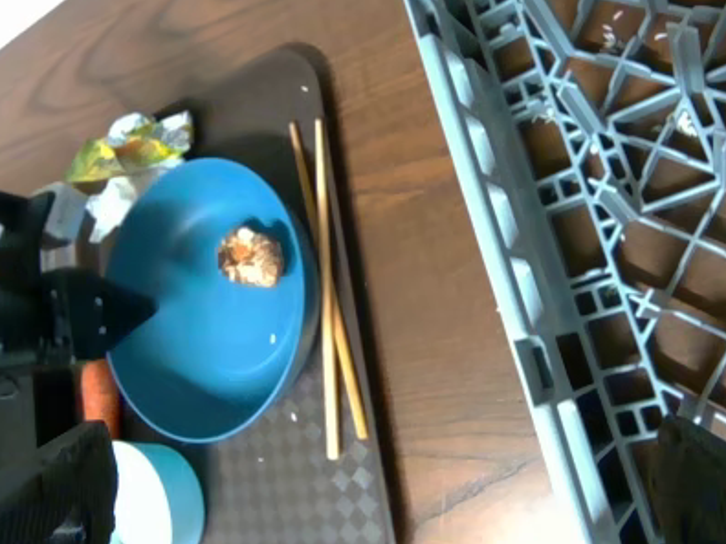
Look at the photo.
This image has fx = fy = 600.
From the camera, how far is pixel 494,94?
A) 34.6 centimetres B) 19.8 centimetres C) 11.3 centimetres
A
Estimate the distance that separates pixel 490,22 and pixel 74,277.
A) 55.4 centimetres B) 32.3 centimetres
B
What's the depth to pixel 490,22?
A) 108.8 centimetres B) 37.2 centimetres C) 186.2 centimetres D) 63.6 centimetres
B
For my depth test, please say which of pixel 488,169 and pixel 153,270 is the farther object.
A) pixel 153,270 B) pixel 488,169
A
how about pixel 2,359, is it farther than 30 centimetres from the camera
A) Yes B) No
A
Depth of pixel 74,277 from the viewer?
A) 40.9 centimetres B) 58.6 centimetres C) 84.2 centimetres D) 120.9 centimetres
A
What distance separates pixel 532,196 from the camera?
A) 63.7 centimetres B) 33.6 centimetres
B
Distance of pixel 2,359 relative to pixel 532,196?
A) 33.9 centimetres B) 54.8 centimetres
A
